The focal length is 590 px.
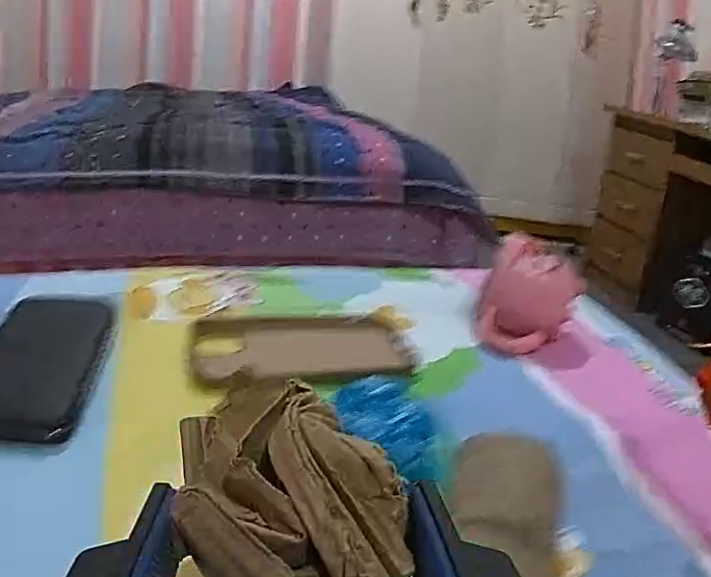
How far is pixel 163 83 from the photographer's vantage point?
9.282 ft

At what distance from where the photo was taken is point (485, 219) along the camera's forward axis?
1246 mm

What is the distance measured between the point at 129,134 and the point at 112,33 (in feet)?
6.503

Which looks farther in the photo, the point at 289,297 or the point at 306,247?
the point at 306,247

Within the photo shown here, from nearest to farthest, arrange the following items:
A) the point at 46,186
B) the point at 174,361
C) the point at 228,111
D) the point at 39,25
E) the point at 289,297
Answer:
the point at 174,361
the point at 289,297
the point at 46,186
the point at 228,111
the point at 39,25

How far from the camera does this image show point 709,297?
1.824 m

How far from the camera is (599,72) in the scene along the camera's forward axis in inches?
107.29

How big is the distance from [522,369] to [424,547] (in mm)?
348

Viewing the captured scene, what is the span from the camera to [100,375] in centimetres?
34.7

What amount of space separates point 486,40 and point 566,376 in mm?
2481

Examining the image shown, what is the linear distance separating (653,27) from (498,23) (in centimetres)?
88.7

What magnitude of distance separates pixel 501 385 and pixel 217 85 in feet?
9.387

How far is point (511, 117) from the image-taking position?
2.696 m

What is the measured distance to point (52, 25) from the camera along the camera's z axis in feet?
8.397

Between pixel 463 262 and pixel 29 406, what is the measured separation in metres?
1.064

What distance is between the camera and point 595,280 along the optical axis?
2.383 metres

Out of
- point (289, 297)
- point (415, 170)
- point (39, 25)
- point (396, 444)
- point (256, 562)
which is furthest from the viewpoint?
point (39, 25)

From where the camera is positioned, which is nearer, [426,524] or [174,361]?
[426,524]

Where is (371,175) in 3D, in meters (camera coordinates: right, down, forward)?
(0.034, -0.226, 1.182)

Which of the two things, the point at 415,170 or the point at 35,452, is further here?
the point at 415,170

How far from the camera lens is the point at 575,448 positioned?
0.339m

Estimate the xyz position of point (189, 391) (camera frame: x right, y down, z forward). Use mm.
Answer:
(-100, 61, 346)

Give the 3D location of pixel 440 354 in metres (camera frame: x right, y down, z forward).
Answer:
(0.063, 0.047, 0.435)
